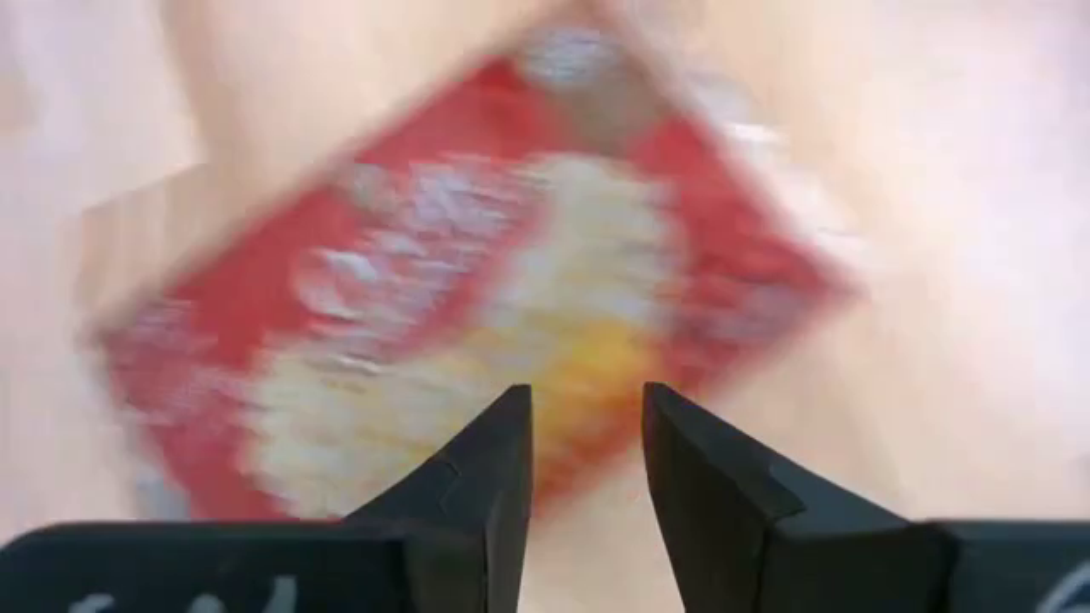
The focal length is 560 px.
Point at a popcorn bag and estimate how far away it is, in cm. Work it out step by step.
Position in the image: (535, 244)
Opposite edges: (339, 162), (575, 491)
Span in pixels = √((575 − 339)² + (491 − 162)²) = 405 px
Real span ≈ 11.1 cm
Depth = focal length × real span / span in pixels = 560 × 11.1 / 405 = 15.3 cm
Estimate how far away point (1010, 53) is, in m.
0.152
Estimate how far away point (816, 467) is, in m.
0.137
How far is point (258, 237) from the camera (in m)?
0.155
